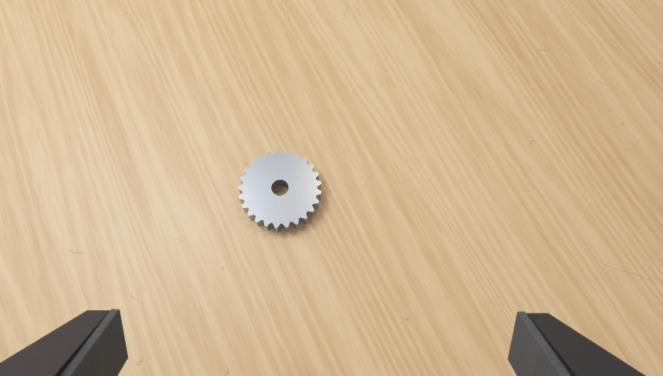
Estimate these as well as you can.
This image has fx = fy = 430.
Q1. Depth to the gear located at [285, 204], please. Answer in centimeters. Return JSON.
A1. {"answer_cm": 18.9}

Q2. Find the distance between point [307, 158] and the camera. Answer in centimeters. Return JSON.
A2. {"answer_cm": 20.6}

Q3. What distance is point [404, 2] from the camera at in centimeters? Return JSON.
A3. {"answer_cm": 24.1}

Q4. Which is nearer in depth, point [370, 345] or point [257, 86]? Return JSON.
A4. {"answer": "point [370, 345]"}

Q5. What is the distance between the camera and point [166, 338] in centimeters? Return JSON.
A5. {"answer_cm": 17.6}

